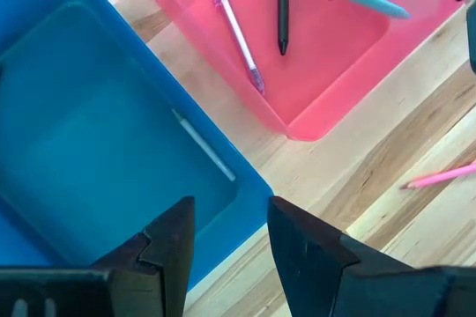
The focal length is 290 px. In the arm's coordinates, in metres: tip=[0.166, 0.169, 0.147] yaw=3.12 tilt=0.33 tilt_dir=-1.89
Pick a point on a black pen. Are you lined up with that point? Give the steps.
Black pen: pixel (281, 35)
Spot straight below the gripper: (204, 175)
Gap right in the picture ≈ 0.072 m
Gap up in the picture ≈ 0.132 m
Picture right, in the arm's axes = (cos(yaw), sin(yaw)) = (cos(3.12), sin(3.12)) = (-1.000, 0.022)
Picture up, in the arm's axes = (-sin(yaw), cos(yaw)) = (-0.022, -1.000)
Move = gap right × picture right + gap up × picture up = 0.072 × (-1.000, 0.022) + 0.132 × (-0.022, -1.000) = (-0.075, -0.130) m
Target = tip + move = (0.166, 0.169) + (-0.075, -0.130) = (0.091, 0.039) m
Length of the move = √((-0.075)² + (-0.130)²) = 0.150 m
Lined up (within 0.02 m)? 0.150 ≥ 0.02, so no
